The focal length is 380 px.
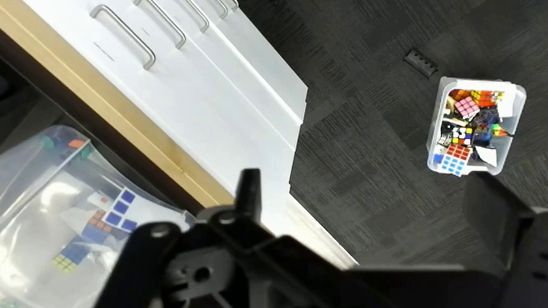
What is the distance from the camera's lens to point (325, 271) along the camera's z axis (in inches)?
3.40

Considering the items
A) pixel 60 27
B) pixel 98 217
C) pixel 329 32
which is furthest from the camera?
pixel 329 32

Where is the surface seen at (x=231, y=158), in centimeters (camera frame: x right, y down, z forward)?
(-7.1, 0.7, 64.8)

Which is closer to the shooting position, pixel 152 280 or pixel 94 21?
pixel 152 280

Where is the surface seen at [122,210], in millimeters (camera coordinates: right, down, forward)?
(-182, 68, 468)

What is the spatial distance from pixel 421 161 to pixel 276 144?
86.1cm

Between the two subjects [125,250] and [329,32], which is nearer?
[125,250]

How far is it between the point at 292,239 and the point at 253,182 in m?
0.048

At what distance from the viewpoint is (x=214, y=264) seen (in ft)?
0.380

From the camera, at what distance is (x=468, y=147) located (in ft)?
4.153

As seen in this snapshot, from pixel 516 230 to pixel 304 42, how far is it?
1.247 metres

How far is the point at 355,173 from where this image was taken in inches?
59.98

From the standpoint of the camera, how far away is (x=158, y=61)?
0.640 m

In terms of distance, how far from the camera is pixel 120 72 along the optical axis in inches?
21.58

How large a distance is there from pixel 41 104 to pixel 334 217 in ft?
4.367

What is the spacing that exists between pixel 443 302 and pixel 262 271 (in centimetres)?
4.2

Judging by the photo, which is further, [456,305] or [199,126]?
[199,126]

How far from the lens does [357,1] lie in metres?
1.215

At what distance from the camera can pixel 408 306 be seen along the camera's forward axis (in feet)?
0.267

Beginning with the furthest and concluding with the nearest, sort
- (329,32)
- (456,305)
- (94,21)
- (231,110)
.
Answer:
(329,32) > (231,110) > (94,21) > (456,305)

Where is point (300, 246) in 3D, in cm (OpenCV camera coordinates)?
(0.7, 2.3, 9.6)

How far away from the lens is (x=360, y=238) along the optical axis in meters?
1.679

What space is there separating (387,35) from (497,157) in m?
0.565
